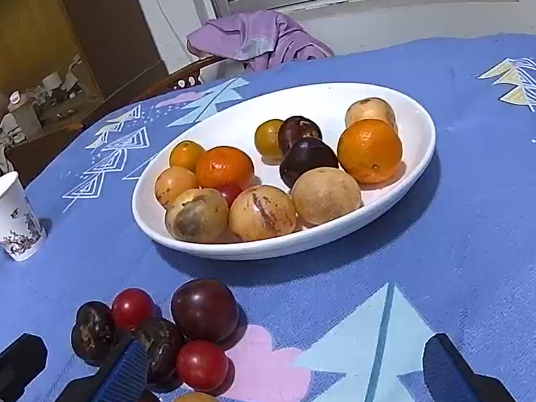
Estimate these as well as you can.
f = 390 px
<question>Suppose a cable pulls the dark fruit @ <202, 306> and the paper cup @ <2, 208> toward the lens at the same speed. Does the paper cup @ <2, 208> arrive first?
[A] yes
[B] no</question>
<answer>[B] no</answer>
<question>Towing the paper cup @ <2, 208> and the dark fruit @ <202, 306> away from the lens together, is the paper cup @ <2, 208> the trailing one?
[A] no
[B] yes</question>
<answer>[A] no</answer>
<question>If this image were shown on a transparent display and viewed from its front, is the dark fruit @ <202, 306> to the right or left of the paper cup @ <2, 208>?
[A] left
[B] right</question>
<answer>[B] right</answer>
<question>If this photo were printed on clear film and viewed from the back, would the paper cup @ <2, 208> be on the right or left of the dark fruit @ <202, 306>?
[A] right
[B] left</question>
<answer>[A] right</answer>
